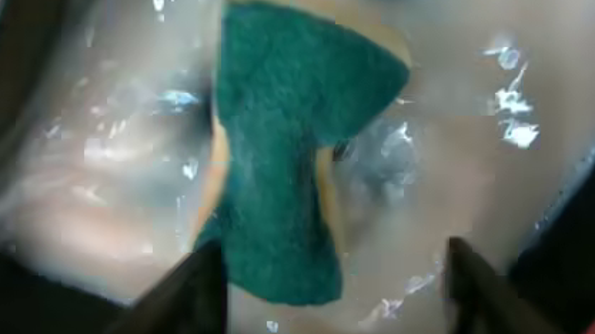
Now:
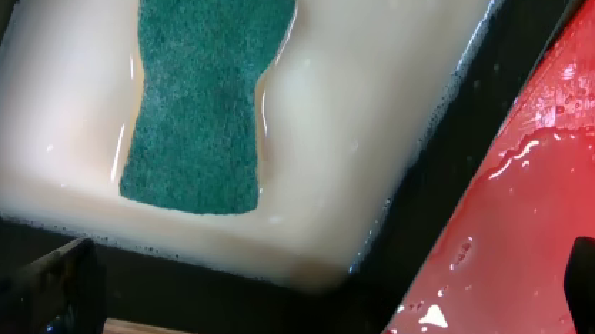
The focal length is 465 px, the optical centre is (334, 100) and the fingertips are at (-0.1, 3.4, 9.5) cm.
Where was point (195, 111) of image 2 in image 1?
[268, 187]
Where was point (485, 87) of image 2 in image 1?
out of view
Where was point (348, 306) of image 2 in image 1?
out of view
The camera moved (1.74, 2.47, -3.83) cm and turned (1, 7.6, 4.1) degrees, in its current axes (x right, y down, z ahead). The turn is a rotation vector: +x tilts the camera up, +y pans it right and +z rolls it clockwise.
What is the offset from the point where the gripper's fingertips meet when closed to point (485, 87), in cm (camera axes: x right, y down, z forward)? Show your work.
Match in image 1: out of view, so can't triangulate
Estimated depth ≈ 19.9 cm
Right of the camera = (x - centre x) × depth / focal length = (485 - 334) × 19.9 / 465 = 6.5 cm
Down from the camera = (y - centre y) × depth / focal length = (87 - 100) × 19.9 / 465 = -0.6 cm
From the fingertips = (right, down, depth) - fingertips = (6.5, -0.6, 19.9) - (-0.1, 3.4, 9.5) = (6.6, -4.0, 10.4) cm
Would closing now pinch that exact spot? no
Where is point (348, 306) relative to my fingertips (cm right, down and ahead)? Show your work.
Match in image 1: out of view, so can't triangulate
Estimated depth ≈ 22.2 cm
Right of the camera = (x - centre x) × depth / focal length = (348 - 334) × 22.2 / 465 = 0.7 cm
Down from the camera = (y - centre y) × depth / focal length = (306 - 100) × 22.2 / 465 = 9.8 cm
From the fingertips = (right, down, depth) - fingertips = (0.7, 9.8, 22.2) - (-0.1, 3.4, 9.5) = (0.8, 6.4, 12.7) cm
Would closing now pinch that exact spot? no
